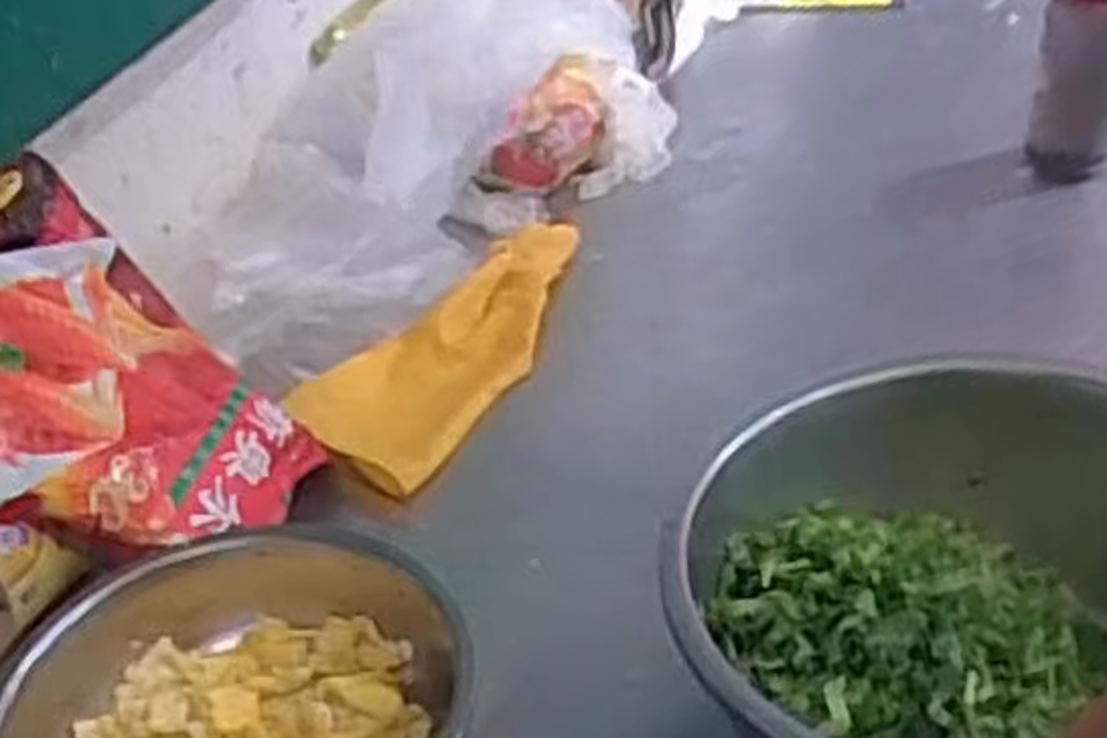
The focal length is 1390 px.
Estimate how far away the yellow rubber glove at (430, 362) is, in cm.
103.5
